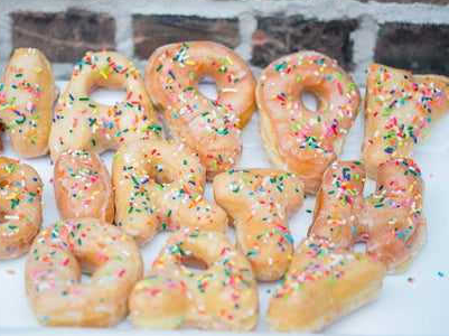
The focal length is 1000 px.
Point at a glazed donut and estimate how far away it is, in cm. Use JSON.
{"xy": [300, 123], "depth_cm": 86.7}
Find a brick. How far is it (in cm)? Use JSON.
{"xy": [180, 31], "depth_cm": 97.9}
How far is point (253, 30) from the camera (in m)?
0.980
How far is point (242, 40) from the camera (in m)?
0.988
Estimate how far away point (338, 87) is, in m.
0.889
